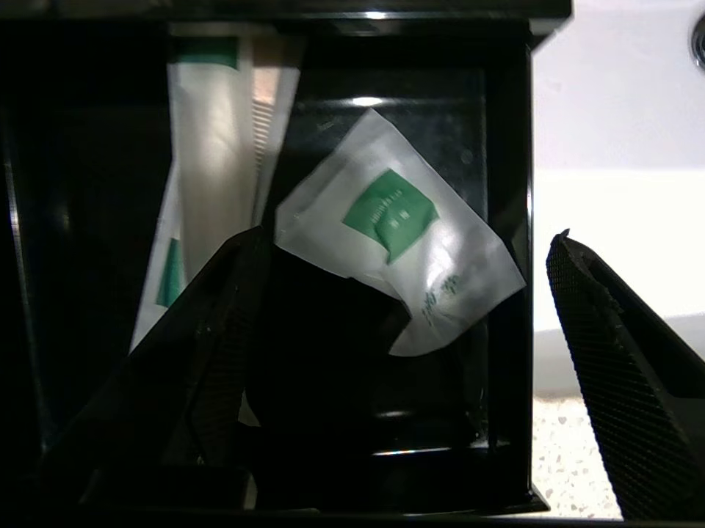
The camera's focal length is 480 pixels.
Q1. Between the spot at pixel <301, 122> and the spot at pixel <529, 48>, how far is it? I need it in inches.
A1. Around 3.5 in.

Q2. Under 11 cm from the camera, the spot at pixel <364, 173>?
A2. No.

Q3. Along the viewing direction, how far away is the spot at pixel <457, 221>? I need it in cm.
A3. Around 18.1 cm.

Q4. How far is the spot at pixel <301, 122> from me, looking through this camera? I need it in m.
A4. Around 0.195 m.

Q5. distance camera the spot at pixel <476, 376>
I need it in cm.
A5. Around 20.8 cm.

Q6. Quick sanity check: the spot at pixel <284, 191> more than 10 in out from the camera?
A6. No.

